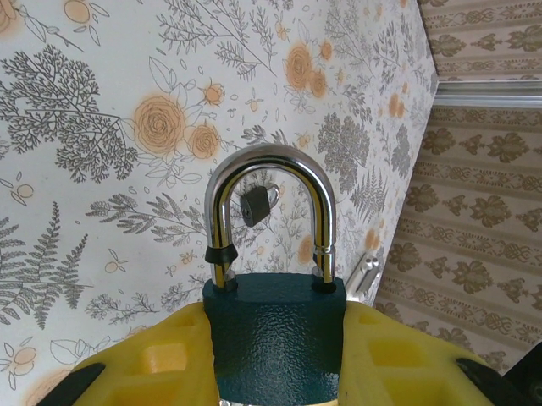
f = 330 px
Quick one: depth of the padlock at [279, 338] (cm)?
8.5
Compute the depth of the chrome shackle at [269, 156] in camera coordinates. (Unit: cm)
8.0
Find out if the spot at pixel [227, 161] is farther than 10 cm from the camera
no
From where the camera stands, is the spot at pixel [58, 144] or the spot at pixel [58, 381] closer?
spot at pixel [58, 144]
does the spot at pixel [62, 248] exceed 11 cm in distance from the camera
yes
